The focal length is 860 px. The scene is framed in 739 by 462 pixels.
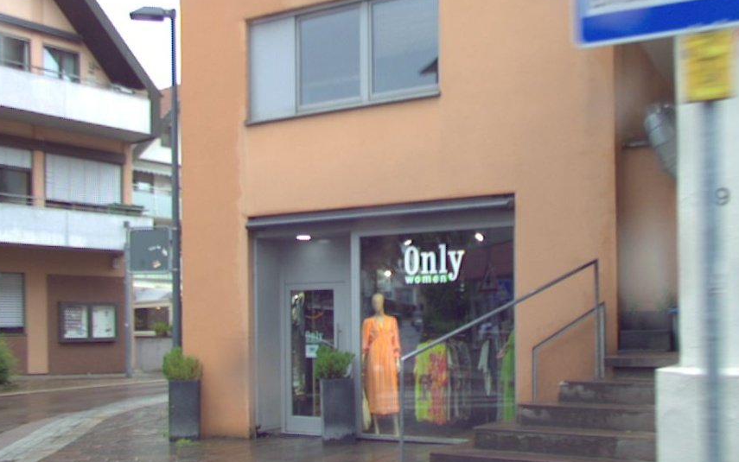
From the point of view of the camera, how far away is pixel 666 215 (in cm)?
959

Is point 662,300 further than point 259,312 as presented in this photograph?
No

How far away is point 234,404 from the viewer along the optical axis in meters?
11.5

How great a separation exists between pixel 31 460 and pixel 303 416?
3811mm

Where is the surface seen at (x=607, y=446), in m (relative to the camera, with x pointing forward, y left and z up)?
(6.54, -1.82, -1.61)

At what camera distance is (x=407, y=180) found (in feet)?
34.6

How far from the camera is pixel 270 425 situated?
11639 mm

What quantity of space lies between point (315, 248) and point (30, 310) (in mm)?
15717

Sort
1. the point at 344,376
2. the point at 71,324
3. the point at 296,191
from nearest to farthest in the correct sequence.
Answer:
the point at 344,376
the point at 296,191
the point at 71,324

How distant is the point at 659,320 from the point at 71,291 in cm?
2035

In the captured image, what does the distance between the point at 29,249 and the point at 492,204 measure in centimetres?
1731

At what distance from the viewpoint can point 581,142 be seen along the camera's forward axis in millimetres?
9621

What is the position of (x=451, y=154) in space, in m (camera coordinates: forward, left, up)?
(10.31, -0.95, 0.86)

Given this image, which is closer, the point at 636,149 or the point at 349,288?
the point at 636,149

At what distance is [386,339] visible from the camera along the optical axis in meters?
11.1

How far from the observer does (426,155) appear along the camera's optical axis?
10.5m

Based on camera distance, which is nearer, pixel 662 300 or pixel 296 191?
pixel 662 300

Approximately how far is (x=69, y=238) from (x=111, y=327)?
147 inches

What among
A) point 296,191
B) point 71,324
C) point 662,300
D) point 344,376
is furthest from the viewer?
point 71,324

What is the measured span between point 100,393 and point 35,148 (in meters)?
7.75

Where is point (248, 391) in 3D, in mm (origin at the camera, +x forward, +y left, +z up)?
(11425, 1628, -2100)

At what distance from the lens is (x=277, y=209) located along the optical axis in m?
11.4

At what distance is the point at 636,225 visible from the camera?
382 inches
